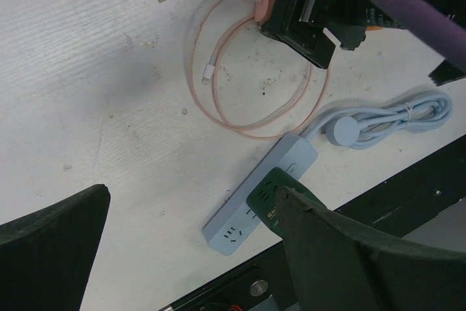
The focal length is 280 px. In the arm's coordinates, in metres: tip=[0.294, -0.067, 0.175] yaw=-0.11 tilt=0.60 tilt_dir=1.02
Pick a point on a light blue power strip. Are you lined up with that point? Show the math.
Light blue power strip: at (233, 223)
Going straight down, the gripper lands at: (154, 123)
Offset right in the picture ≈ 0.087 m
Offset up in the picture ≈ -0.122 m
Picture right, in the arm's axes = (cos(yaw), sin(yaw)) = (cos(-0.11), sin(-0.11)) = (0.994, -0.110)
Picture up, in the arm's axes = (-sin(yaw), cos(yaw)) = (0.110, 0.994)
Move = offset right × picture right + offset up × picture up = 0.087 × (0.994, -0.110) + (-0.122) × (0.110, 0.994) = (0.073, -0.131) m
Target = tip + move = (0.294, -0.067) + (0.073, -0.131) = (0.367, -0.198) m
Length of the move = √(0.073² + (-0.131)²) = 0.150 m
Lined up (within 0.02 m)? 0.150 ≥ 0.02, so no
